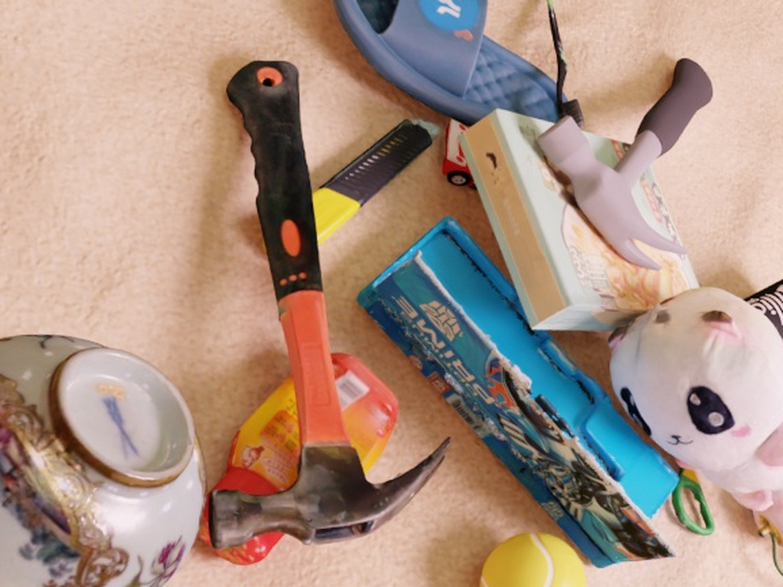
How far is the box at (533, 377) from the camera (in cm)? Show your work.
Edges: (400, 254), (670, 556)
Actual size ≈ 25.7 cm
Size in the image = √((670 - 400)² + (556 - 254)²) = 405 px
Focal length ≈ 1240 px
Depth = focal length × actual size / size in the image = 1240 × 25.7 / 405 = 78.7 cm
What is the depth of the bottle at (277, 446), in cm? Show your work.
Edges: (216, 554), (396, 400)
Actual size ≈ 13.5 cm
Size in the image = √((396 - 216)² + (554 - 400)²) = 237 px
Depth = focal length × actual size / size in the image = 1240 × 13.5 / 237 = 70.6 cm
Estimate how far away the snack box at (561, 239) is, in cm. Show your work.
Edges: (514, 112), (599, 332)
Actual size ≈ 16.4 cm
Size in the image = √((599 - 514)² + (332 - 112)²) = 236 px
Depth = focal length × actual size / size in the image = 1240 × 16.4 / 236 = 86.2 cm
